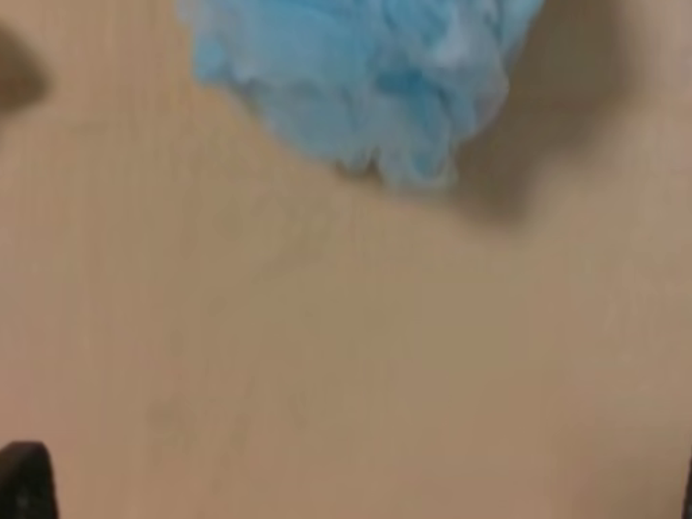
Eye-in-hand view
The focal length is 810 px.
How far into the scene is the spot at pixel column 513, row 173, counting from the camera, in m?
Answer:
0.331 m.
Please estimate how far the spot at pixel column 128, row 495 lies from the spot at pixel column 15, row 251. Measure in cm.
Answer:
11.3 cm.
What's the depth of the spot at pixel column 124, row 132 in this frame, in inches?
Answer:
13.5 in.
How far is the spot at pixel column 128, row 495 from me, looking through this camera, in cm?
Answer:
34.1 cm.
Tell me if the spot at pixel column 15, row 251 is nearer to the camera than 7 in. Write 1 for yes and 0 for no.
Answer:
0
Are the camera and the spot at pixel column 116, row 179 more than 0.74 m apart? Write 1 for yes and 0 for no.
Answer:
0
